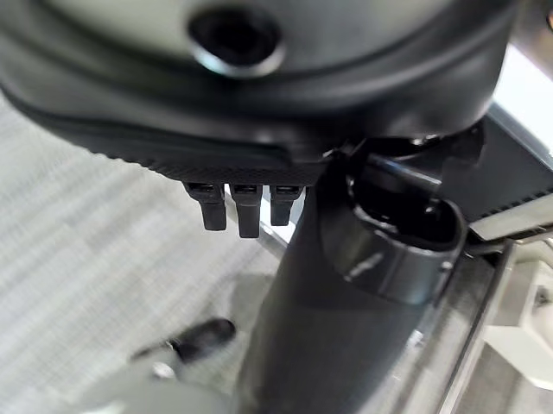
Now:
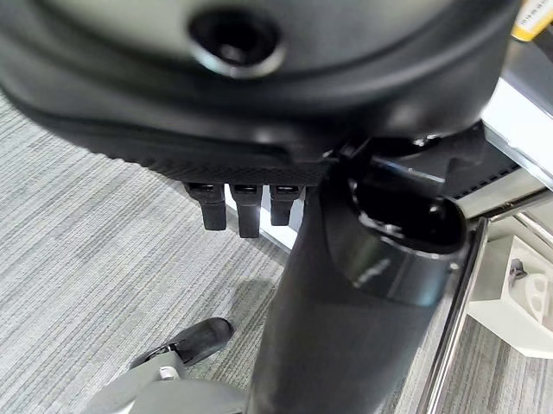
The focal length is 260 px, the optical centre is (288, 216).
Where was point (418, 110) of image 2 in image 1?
on the gripper
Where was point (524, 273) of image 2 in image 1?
[549, 301]
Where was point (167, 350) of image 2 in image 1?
[167, 347]
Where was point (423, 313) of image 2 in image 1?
on the gripper
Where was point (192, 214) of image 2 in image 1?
hidden
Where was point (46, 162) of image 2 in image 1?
[67, 149]
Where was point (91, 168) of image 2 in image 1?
hidden
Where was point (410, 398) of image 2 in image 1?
out of view
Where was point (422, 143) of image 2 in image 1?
on the gripper
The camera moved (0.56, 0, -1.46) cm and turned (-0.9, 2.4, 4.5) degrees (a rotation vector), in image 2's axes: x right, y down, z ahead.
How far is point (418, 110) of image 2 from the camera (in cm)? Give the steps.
Same point in image 1: it moves with the camera, so can't triangulate
Depth ≈ 5.5 cm
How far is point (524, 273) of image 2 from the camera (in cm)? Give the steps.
Same point in image 1: (549, 301)
Lens distortion: small
With the camera's turn undone = (549, 301) rotated by (0.9, -2.4, -4.5) degrees = (532, 274)
Parallax in x = 532 − 524 = 8 px, too small to triangulate
Depth ≈ 66.4 cm
